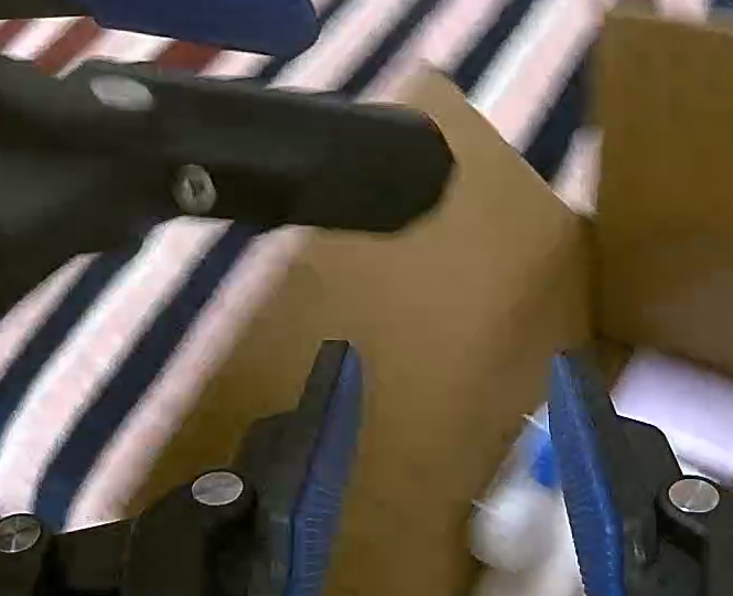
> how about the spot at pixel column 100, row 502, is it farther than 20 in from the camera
nope
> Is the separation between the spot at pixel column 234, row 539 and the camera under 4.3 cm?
nope
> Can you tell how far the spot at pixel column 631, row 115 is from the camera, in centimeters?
Around 18.0 cm.
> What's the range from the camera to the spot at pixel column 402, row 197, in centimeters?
It's roughly 10.4 cm from the lens.
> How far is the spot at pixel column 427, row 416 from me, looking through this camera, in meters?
The depth is 0.190 m.
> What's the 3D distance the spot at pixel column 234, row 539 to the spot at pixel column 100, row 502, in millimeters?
They're about 276 mm apart.
